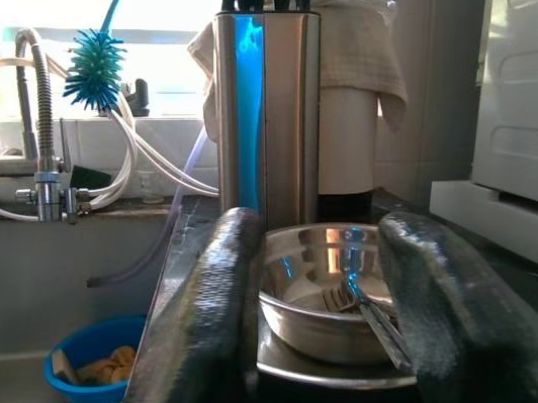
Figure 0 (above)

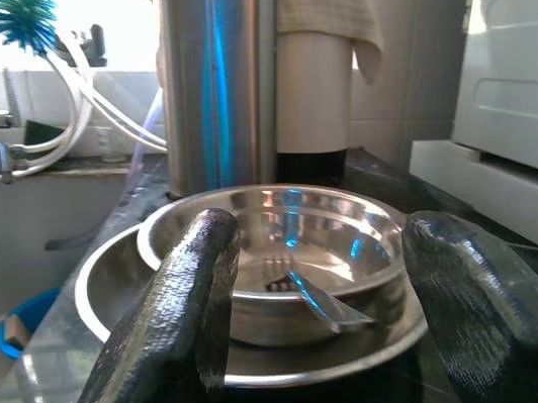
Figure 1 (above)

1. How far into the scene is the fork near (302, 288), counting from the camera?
159 millimeters
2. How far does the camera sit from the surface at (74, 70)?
563 millimeters
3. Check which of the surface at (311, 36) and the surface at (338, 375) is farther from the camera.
the surface at (311, 36)
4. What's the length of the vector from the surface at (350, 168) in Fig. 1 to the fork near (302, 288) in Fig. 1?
379 millimeters
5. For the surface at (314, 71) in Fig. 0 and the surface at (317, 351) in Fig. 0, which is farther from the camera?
the surface at (314, 71) in Fig. 0
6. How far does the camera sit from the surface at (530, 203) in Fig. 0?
458 millimeters
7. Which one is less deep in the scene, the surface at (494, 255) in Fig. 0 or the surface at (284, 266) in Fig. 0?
the surface at (284, 266) in Fig. 0
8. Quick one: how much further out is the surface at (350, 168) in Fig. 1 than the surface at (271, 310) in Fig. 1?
350 millimeters
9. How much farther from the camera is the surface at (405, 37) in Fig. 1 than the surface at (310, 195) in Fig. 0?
185 millimeters
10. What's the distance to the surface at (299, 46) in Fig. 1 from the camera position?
443 millimeters
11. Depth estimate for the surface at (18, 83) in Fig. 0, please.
557 millimeters
